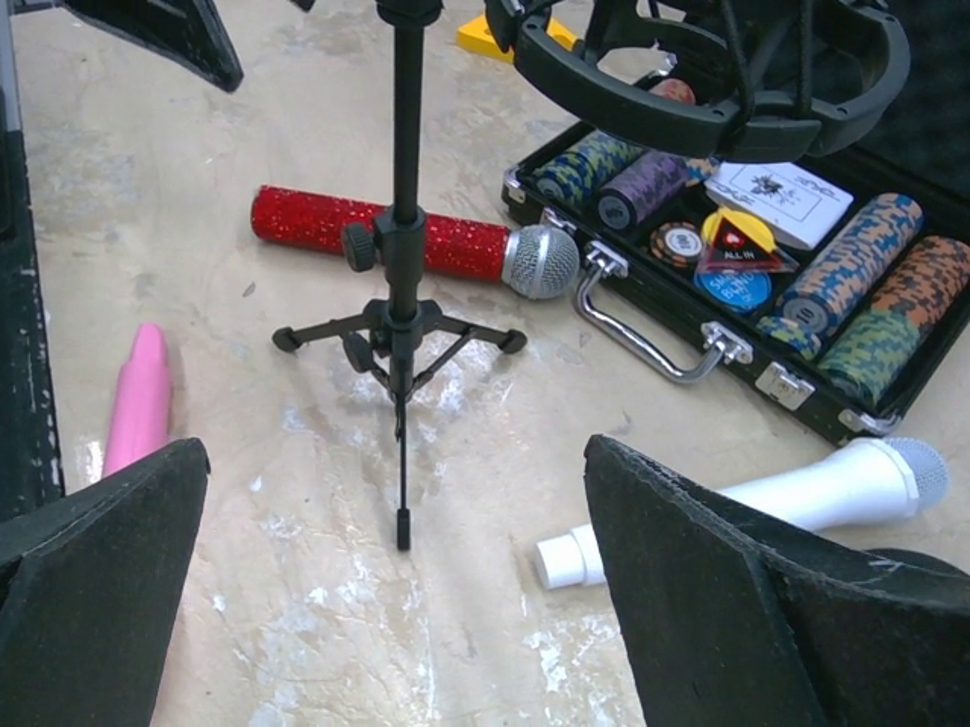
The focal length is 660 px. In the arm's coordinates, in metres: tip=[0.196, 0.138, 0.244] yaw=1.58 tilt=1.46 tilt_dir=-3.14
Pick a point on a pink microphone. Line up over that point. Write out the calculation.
Pink microphone: at (143, 394)
Going straight down, the gripper lands at: (388, 696)
Offset right in the image ≈ -0.147 m
Offset up in the image ≈ 0.156 m
Image right, in the arm's axes = (cos(yaw), sin(yaw)) = (cos(1.58), sin(1.58)) = (-0.009, 1.000)
Image up, in the arm's axes = (-sin(yaw), cos(yaw)) = (-1.000, -0.009)
Move = offset right · image right + offset up · image up = -0.147 · (-0.009, 1.000) + 0.156 · (-1.000, -0.009) = (-0.155, -0.148) m
Goal = tip + move = (0.196, 0.138) + (-0.155, -0.148) = (0.041, -0.010) m
Distance to move = √((-0.155)² + (-0.148)²) = 0.214 m
Lined up before the move (within 0.02 m)? 0.214 ≥ 0.02, so no
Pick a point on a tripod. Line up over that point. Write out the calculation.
Tripod: at (397, 318)
Going straight down, the gripper lands at: (388, 696)
Offset right in the image ≈ 0.004 m
Offset up in the image ≈ 0.154 m
Image right, in the arm's axes = (cos(yaw), sin(yaw)) = (cos(1.58), sin(1.58)) = (-0.009, 1.000)
Image up, in the arm's axes = (-sin(yaw), cos(yaw)) = (-1.000, -0.009)
Move = offset right · image right + offset up · image up = 0.004 · (-0.009, 1.000) + 0.154 · (-1.000, -0.009) = (-0.154, 0.003) m
Goal = tip + move = (0.196, 0.138) + (-0.154, 0.003) = (0.042, 0.141) m
Distance to move = √((-0.154)² + 0.003²) = 0.154 m
Lined up before the move (within 0.02 m)? 0.154 ≥ 0.02, so no
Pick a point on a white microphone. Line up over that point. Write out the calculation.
White microphone: at (879, 480)
Going straight down, the gripper lands at: (388, 696)
Offset right in the image ≈ 0.266 m
Offset up in the image ≈ 0.095 m
Image right, in the arm's axes = (cos(yaw), sin(yaw)) = (cos(1.58), sin(1.58)) = (-0.009, 1.000)
Image up, in the arm's axes = (-sin(yaw), cos(yaw)) = (-1.000, -0.009)
Move = offset right · image right + offset up · image up = 0.266 · (-0.009, 1.000) + 0.095 · (-1.000, -0.009) = (-0.097, 0.265) m
Goal = tip + move = (0.196, 0.138) + (-0.097, 0.265) = (0.099, 0.403) m
Distance to move = √((-0.097)² + 0.265²) = 0.282 m
Lined up before the move (within 0.02 m)? 0.282 ≥ 0.02, so no
